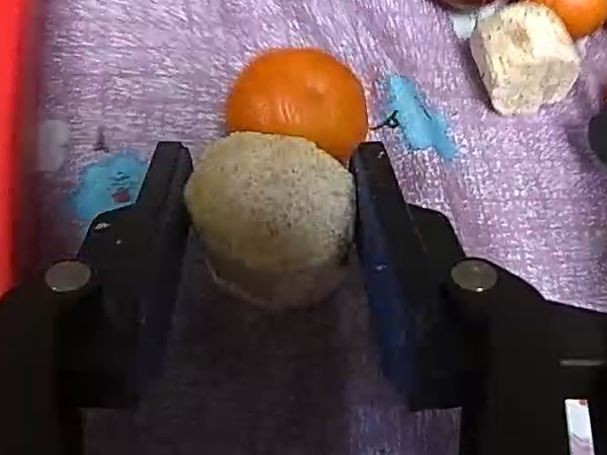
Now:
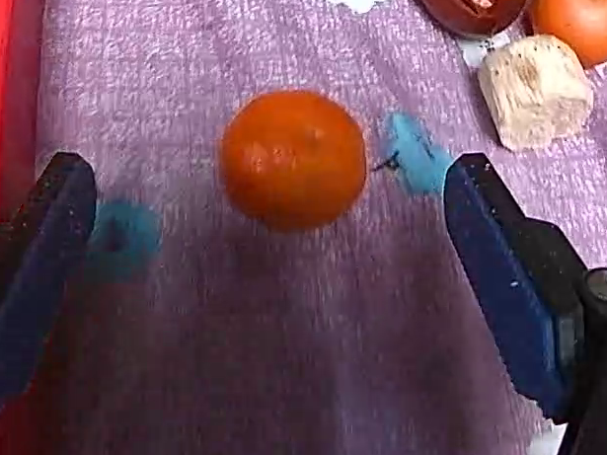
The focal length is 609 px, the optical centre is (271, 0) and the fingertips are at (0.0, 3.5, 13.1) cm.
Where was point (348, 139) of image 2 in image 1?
[351, 95]
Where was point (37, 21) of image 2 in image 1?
out of view
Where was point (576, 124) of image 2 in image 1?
[563, 90]
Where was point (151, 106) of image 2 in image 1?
[156, 64]
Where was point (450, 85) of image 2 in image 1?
[442, 53]
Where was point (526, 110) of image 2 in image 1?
[518, 71]
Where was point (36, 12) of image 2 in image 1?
out of view
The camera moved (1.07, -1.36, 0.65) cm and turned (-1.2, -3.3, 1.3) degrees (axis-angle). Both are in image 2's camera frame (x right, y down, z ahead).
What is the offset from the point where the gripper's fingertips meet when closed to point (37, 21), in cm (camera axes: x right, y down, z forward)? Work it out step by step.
Same point in image 1: out of view, so can't triangulate
Depth ≈ 16.3 cm
Right of the camera ≈ -6.6 cm
Down from the camera ≈ 0.6 cm
From the fingertips = (right, down, depth) - fingertips = (-6.6, 0.6, 16.3) - (0.0, 3.5, 13.1) = (-6.6, -2.9, 3.2) cm
Between the fingers? no
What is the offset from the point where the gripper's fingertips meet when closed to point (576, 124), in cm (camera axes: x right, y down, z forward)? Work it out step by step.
Same point in image 1: (563, 90)
Lens distortion: too large to triangulate
Depth ≈ 15.3 cm
Right of the camera ≈ 8.6 cm
Down from the camera ≈ 3.5 cm
From the fingertips = (right, down, depth) - fingertips = (8.6, 3.5, 15.3) - (0.0, 3.5, 13.1) = (8.6, 0.0, 2.2) cm
Between the fingers? no
